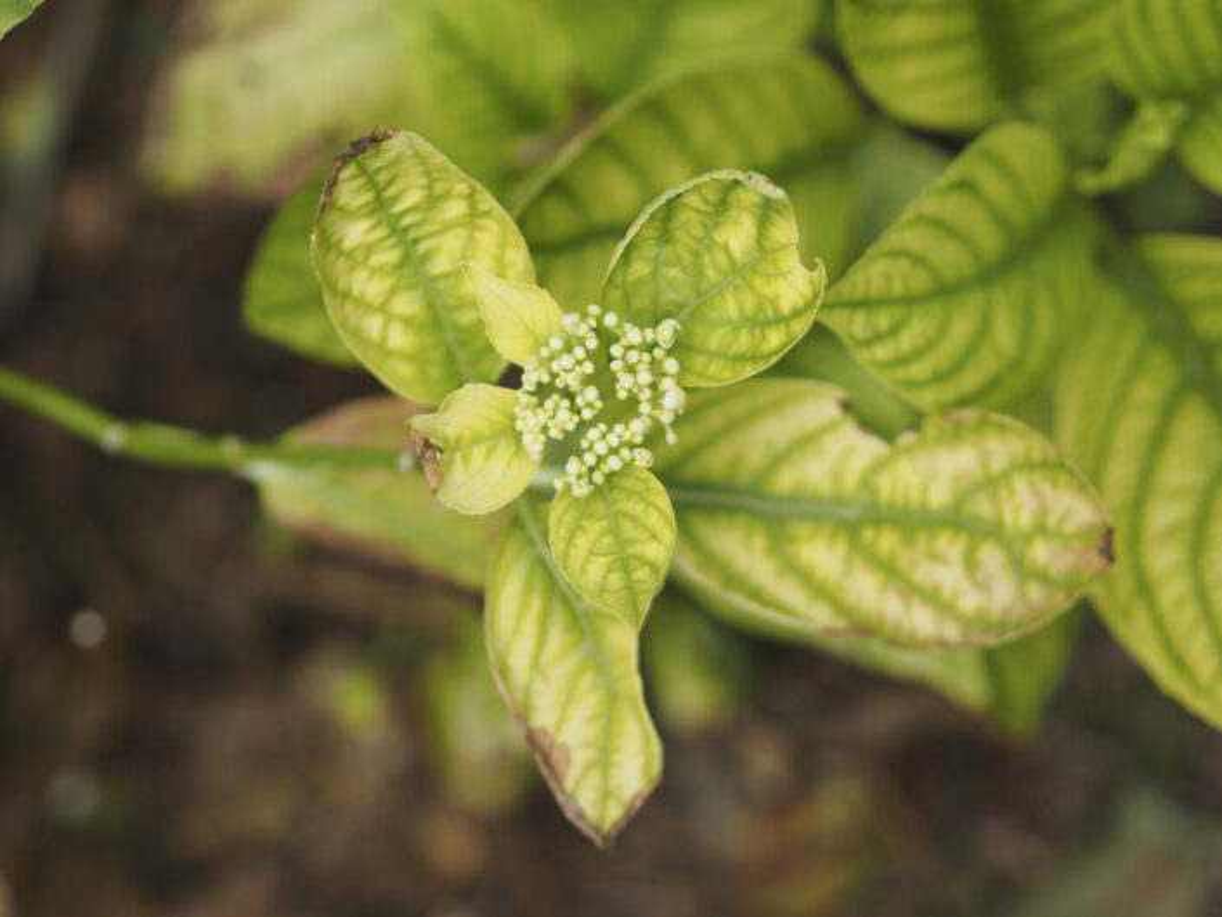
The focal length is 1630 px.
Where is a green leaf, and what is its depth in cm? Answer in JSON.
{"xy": [877, 517], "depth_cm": 29.6}
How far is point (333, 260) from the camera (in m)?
0.274
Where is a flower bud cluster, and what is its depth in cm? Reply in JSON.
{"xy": [583, 401], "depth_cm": 27.0}
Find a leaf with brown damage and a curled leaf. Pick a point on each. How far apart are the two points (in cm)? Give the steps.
Leaf with brown damage: pixel (571, 682), depth ~ 28.2 cm
Curled leaf: pixel (718, 276), depth ~ 26.7 cm
Difference across the image ~ 7.3 cm
Depth difference = 28.2 - 26.7 = 1.5 cm
Distance = sqrt(difference across the image**2 + depth difference**2) = sqrt(7.3**2 + 1.5**2) = 7.5 cm
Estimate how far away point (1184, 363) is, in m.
0.324
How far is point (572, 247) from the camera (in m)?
0.314
